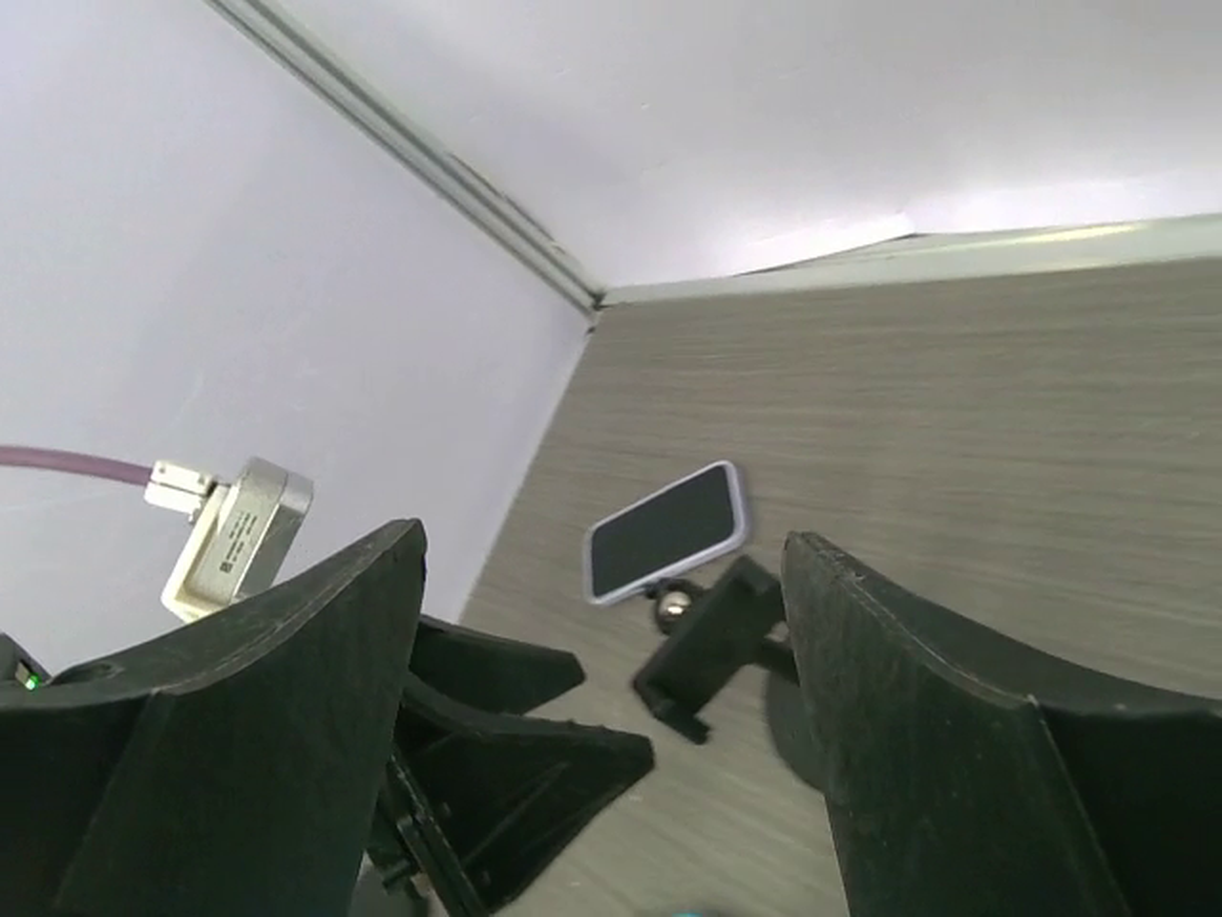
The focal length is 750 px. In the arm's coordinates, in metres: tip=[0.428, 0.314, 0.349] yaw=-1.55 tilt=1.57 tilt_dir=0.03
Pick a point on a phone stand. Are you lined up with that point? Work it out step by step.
Phone stand: pixel (718, 625)
Where the gripper would land, going straight down: (1069, 844)
Error right in the picture: about -0.061 m
Error up in the picture: about 0.058 m
Picture right, in the arm's axes = (cos(yaw), sin(yaw)) = (cos(-1.55), sin(-1.55)) = (0.021, -1.000)
Picture up, in the arm's axes = (-sin(yaw), cos(yaw)) = (1.000, 0.021)
Move = error right * picture right + error up * picture up = -0.061 * (0.021, -1.000) + 0.058 * (1.000, 0.021) = (0.057, 0.062) m
New position = tip + move = (0.428, 0.314) + (0.057, 0.062) = (0.485, 0.376) m
Distance to move = sqrt(0.057^2 + 0.062^2) = 0.084 m
Lined up (within 0.02 m)? 0.084 >= 0.02, so no
